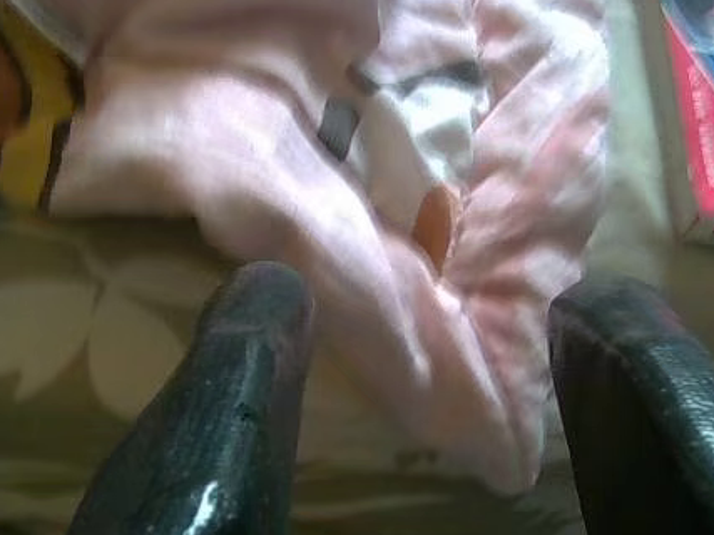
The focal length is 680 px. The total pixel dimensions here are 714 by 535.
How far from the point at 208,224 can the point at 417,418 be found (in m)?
0.075

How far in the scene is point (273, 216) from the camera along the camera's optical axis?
5.86 inches

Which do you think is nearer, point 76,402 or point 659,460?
point 659,460

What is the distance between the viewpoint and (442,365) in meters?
0.173

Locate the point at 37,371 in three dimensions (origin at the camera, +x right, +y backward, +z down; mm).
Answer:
(-92, -196, 30)

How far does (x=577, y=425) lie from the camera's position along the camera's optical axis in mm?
90

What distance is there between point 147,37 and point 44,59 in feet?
0.086

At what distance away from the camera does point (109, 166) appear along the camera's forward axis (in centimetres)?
15.1

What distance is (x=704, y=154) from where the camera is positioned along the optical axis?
20.4cm

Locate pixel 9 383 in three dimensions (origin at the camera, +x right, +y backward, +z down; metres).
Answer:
(-0.101, -0.198, 0.034)

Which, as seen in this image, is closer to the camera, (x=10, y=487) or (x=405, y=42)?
(x=405, y=42)

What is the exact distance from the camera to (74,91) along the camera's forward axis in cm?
16.4

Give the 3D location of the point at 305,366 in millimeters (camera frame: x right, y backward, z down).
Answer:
(-7, -97, 14)

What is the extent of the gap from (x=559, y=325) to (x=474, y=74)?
0.129 m

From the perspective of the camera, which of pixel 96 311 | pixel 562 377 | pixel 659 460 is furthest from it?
pixel 96 311

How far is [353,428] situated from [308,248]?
0.223 ft

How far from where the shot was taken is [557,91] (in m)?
0.203

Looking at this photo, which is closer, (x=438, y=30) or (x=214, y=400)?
(x=214, y=400)

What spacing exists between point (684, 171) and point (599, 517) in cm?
15.2

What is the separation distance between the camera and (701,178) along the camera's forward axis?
0.199 metres

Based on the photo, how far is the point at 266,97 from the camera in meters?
0.162

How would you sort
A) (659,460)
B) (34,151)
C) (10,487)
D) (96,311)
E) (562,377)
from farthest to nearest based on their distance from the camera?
(10,487) > (96,311) > (34,151) > (562,377) > (659,460)

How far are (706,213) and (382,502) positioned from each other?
157 mm
